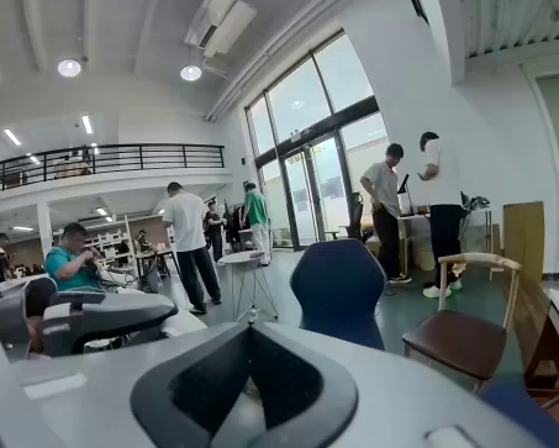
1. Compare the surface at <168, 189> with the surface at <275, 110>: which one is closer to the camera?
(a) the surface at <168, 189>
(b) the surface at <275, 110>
(a) the surface at <168, 189>
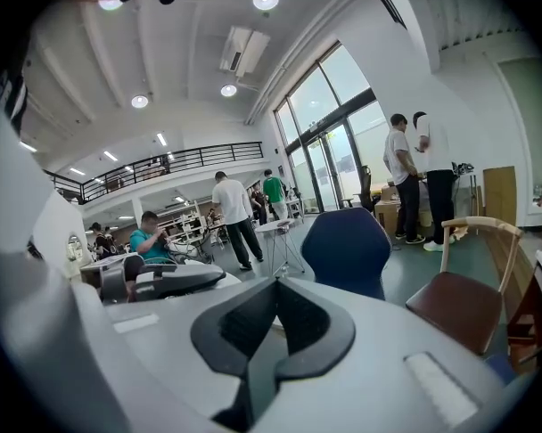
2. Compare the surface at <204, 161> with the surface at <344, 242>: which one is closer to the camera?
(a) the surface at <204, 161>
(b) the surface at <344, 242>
(b) the surface at <344, 242>
